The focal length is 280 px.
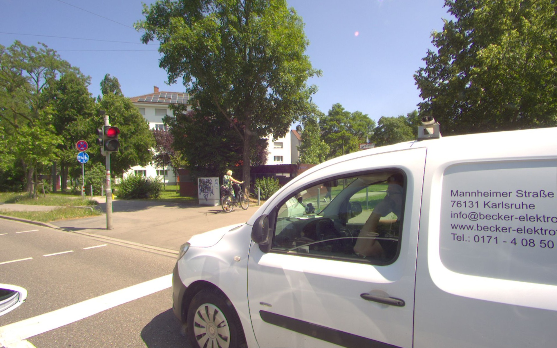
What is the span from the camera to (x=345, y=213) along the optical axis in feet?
11.0

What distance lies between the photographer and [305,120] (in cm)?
1864

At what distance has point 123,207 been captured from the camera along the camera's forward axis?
13717 mm

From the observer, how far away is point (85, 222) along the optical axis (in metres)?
9.94

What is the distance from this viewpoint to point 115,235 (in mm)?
7881

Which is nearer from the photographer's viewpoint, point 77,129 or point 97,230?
point 97,230

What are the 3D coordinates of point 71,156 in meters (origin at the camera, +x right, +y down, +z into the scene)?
(-21.80, -2.26, 29.89)

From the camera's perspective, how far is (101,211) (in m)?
12.2

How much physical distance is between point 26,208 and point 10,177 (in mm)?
25949

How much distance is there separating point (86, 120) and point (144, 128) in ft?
21.7

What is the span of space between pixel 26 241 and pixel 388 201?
883 centimetres

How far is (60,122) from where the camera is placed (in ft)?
107

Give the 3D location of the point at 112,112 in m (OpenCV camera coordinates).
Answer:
(-16.93, -6.55, 29.07)

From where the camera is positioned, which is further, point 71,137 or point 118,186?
point 71,137

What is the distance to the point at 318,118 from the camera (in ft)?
58.1

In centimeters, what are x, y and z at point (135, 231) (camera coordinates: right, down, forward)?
(-411, 144, 813)

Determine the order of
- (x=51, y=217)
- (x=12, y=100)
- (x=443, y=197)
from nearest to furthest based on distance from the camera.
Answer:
(x=443, y=197) → (x=51, y=217) → (x=12, y=100)

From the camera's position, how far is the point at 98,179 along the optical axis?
2558 centimetres

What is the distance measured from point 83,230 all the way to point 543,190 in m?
10.2

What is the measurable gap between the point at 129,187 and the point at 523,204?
21.5 m

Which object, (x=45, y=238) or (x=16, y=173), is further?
(x=16, y=173)

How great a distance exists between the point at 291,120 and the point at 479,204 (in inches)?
591

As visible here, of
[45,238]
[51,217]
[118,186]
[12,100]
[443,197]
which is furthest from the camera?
[12,100]
